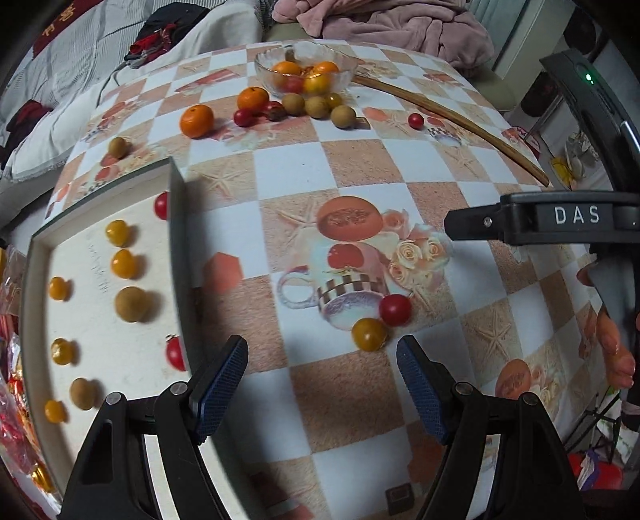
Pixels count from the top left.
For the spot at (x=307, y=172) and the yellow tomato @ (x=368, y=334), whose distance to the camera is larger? spot at (x=307, y=172)
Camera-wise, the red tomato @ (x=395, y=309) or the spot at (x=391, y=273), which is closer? red tomato @ (x=395, y=309)
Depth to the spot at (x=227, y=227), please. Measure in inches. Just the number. 7.0
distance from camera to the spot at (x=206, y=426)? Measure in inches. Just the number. 2.5
